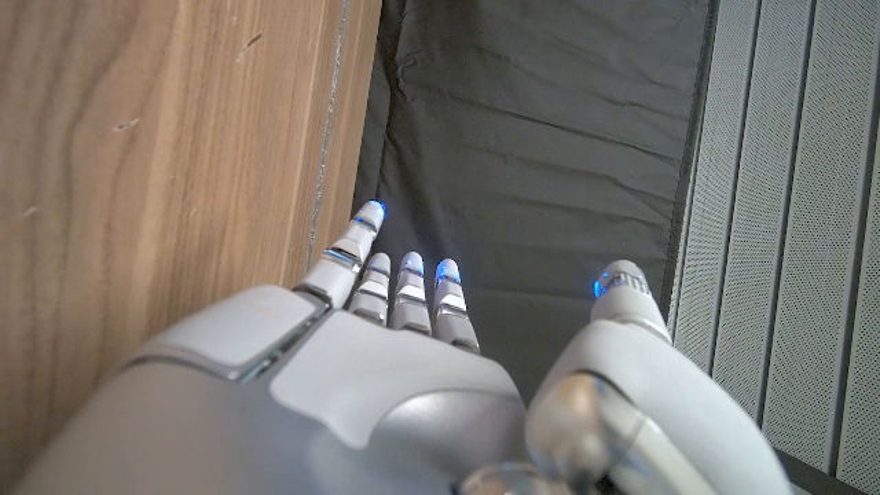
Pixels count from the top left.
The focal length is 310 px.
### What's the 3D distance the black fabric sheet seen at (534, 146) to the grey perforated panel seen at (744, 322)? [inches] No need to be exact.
47

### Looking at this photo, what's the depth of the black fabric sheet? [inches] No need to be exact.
28

